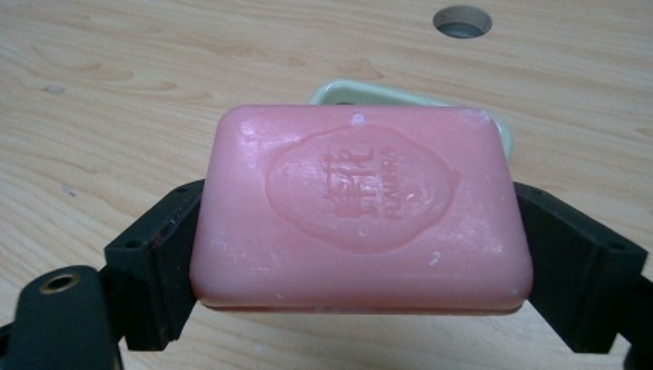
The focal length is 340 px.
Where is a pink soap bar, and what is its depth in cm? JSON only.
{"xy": [361, 219], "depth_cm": 7.4}
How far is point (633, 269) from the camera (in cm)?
6.2
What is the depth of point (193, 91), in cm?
27.8
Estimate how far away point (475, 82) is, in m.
0.253
